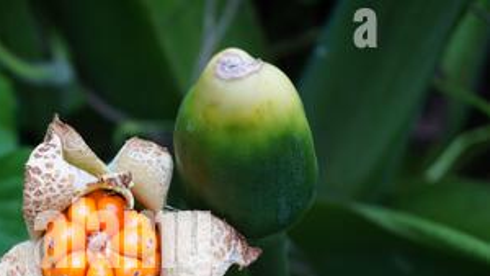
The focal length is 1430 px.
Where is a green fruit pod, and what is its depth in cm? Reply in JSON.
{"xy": [247, 144], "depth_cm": 39.5}
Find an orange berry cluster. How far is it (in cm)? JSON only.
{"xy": [100, 253], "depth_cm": 39.8}
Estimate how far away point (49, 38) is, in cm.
61.6
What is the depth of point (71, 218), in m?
0.41
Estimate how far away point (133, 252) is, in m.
0.40
